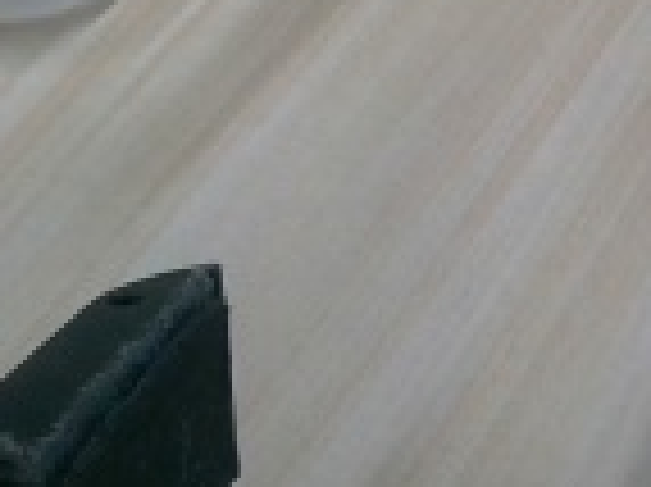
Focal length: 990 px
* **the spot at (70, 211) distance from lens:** 16 cm
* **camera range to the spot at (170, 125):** 16 cm
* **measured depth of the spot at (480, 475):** 13 cm
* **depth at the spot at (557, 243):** 15 cm
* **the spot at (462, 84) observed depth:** 17 cm
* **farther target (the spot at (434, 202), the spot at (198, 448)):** The spot at (434, 202)
